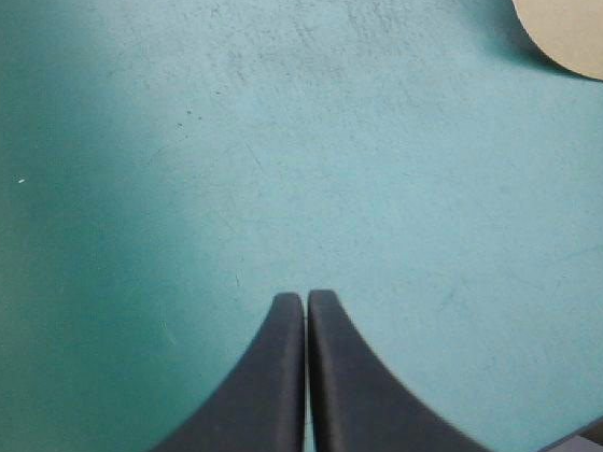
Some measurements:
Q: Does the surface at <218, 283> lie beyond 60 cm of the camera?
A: No
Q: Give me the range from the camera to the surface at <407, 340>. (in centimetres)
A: Roughly 36.0 cm from the viewpoint.
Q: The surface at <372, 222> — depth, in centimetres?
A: Estimated at 39.3 cm.
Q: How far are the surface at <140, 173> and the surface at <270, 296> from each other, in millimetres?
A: They're about 137 mm apart.
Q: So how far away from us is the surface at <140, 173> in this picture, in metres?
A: Looks like 0.399 m.
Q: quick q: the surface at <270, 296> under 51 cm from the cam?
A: Yes
